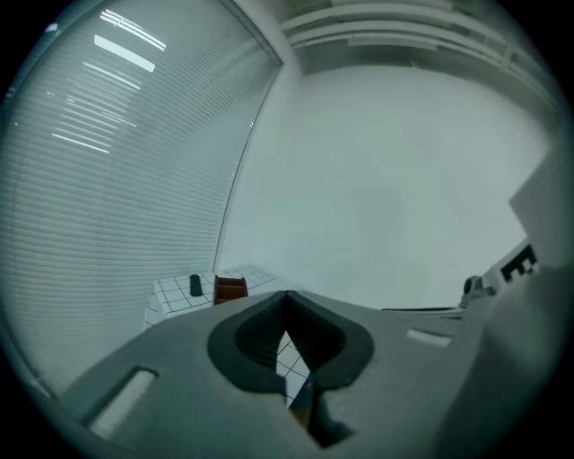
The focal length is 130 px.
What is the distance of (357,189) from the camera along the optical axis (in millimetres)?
669

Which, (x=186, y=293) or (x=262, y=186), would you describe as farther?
(x=262, y=186)

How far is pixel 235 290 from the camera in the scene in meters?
0.414

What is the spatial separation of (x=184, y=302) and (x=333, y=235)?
736mm

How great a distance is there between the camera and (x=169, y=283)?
1.427 ft

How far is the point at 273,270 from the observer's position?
0.859 m

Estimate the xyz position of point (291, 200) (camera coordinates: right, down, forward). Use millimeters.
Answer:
(25, -179, 850)

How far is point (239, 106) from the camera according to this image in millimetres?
586

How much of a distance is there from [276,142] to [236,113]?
0.388m

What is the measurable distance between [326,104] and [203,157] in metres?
0.940

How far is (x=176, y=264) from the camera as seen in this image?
528mm

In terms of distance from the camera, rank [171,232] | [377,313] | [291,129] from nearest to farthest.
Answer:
1. [377,313]
2. [171,232]
3. [291,129]

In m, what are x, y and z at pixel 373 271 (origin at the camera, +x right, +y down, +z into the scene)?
(0.435, 0.216, 0.599)

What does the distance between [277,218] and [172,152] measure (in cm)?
66.5

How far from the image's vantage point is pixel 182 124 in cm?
39.4

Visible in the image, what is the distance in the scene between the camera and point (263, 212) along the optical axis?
3.088 feet

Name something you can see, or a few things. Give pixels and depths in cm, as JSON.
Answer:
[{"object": "container", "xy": [230, 289], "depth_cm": 41.0}]

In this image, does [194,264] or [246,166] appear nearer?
[194,264]
